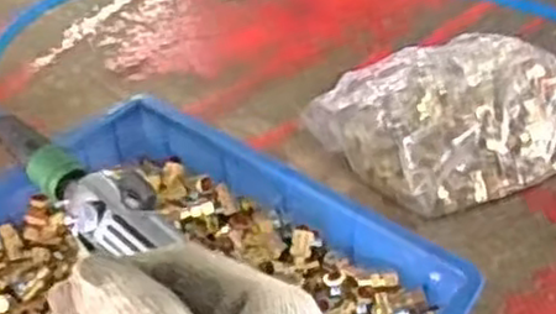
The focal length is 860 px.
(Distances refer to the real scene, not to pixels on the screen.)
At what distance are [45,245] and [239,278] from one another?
28.5 cm

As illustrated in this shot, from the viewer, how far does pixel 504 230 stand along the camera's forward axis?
2.007 feet

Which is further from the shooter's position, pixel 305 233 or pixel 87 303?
pixel 305 233

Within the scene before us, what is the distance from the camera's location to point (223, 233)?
55.1 cm

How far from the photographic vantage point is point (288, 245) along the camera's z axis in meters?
0.528

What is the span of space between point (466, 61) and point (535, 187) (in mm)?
117

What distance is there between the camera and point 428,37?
0.826 meters

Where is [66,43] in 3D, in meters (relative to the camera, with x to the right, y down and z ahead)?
(-0.202, -0.108, 0.839)

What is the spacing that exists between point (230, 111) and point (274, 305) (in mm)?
448

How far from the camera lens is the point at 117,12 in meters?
0.882

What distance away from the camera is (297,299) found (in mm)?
315

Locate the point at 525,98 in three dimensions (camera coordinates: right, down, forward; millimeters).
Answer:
(192, -45, 656)

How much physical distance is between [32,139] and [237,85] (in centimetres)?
25.4

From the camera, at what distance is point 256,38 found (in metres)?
0.833

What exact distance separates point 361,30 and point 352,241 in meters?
0.357

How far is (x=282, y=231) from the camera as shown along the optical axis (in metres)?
0.543

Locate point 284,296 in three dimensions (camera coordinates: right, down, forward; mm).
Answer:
(3, 50, 312)

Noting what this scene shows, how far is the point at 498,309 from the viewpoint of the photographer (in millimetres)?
560

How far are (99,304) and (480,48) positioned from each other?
48.7 centimetres
